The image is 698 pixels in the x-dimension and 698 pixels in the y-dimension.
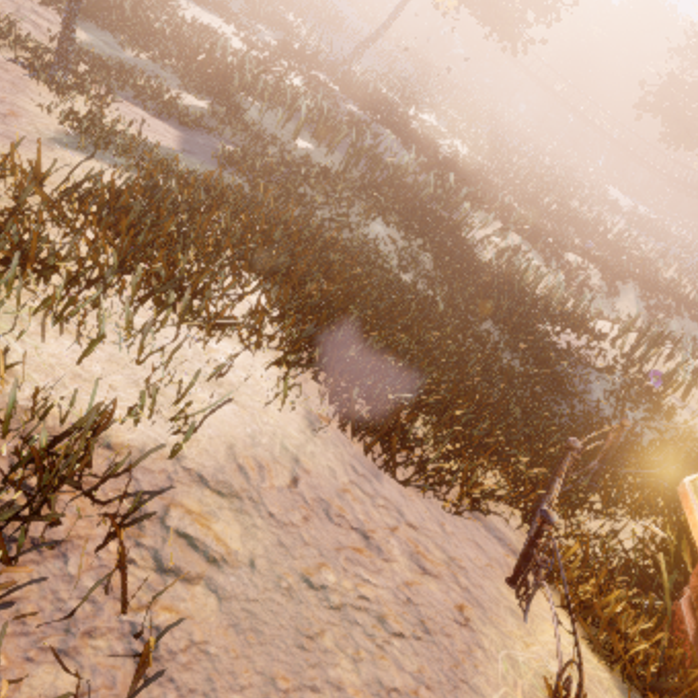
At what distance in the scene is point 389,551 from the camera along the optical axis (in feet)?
16.0

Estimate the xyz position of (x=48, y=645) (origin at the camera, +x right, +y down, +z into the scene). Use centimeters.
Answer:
(-114, 111, 294)

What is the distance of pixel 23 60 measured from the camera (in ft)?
38.9

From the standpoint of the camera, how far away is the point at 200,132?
13.0 m

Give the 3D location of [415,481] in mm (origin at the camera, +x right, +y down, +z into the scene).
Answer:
(631, 1129, 6152)

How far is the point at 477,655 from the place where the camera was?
4.39 meters

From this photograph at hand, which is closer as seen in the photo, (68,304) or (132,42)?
(68,304)

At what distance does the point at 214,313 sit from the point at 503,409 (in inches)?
228

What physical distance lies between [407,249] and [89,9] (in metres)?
9.56

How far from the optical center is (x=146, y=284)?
532 centimetres

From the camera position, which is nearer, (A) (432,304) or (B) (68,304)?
(B) (68,304)

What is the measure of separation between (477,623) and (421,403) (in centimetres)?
275

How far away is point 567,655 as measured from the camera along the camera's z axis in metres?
5.22

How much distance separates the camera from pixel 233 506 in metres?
4.24

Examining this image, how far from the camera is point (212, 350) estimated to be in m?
5.50

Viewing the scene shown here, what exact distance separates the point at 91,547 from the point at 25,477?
0.46 meters

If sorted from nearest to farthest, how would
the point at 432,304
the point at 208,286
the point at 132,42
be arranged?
1. the point at 208,286
2. the point at 432,304
3. the point at 132,42

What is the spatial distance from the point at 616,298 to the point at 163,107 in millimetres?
18575

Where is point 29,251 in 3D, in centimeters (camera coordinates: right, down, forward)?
(-219, -72, 477)

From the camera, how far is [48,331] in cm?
453

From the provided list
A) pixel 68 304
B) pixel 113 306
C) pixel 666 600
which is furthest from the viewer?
pixel 666 600

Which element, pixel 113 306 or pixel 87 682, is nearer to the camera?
pixel 87 682

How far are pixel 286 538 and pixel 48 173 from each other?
13.6 ft
